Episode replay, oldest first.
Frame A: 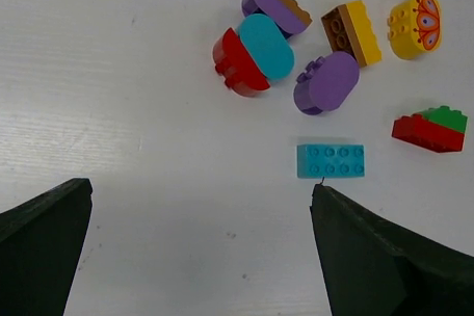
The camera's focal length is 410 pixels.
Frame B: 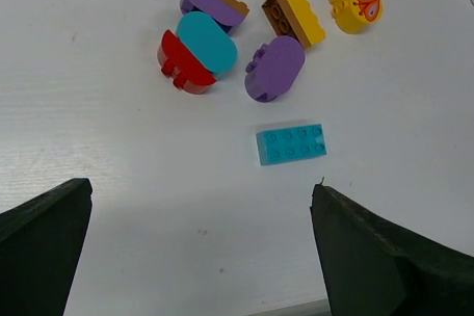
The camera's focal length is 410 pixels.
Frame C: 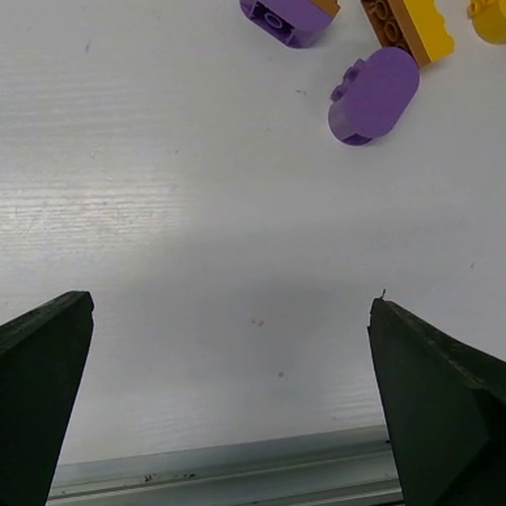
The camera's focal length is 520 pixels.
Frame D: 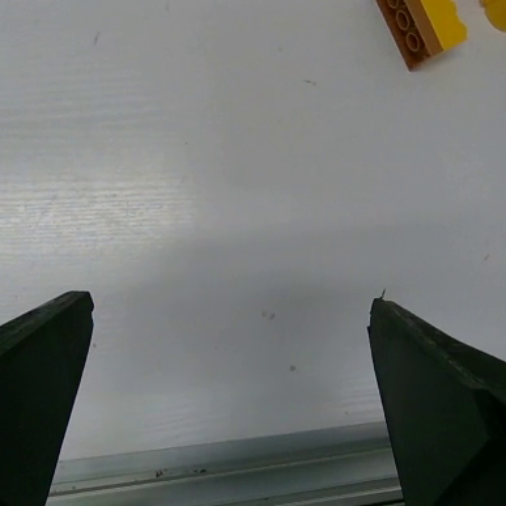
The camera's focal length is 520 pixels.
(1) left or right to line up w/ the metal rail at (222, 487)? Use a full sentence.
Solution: Relative to the end effector, the metal rail at (222, 487) falls on the left.
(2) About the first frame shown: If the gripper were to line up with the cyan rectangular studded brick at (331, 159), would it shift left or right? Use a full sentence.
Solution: Compared with the jaws, the cyan rectangular studded brick at (331, 159) is off to the right.
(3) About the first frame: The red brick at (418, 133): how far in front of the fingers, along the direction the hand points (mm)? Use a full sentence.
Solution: The approach depth from the fingertips to the red brick at (418, 133) is about 186 mm.
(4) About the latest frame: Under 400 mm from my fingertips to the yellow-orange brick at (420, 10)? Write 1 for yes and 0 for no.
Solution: 1
